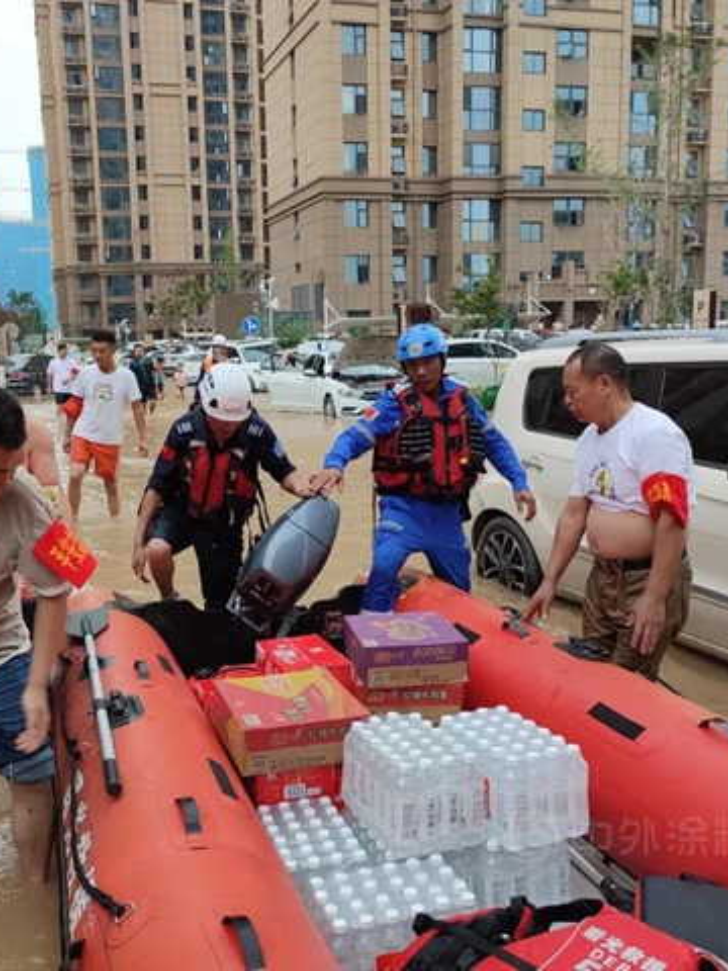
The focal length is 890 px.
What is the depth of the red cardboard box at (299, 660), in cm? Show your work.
Opposite edges: (256, 648), (351, 667)
Actual span ≈ 37.8 cm
Span in the image = √((351 − 256)² + (667 − 648)²) = 97 px
Depth = focal length × actual span / span in the image = 890 × 37.8 / 97 = 346.8 cm
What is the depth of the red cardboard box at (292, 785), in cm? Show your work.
Opposite edges: (246, 788), (340, 782)
Actual span ≈ 30.0 cm
Span in the image = √((340 − 246)² + (788 − 782)²) = 94 px
Depth = focal length × actual span / span in the image = 890 × 30.0 / 94 = 284.0 cm
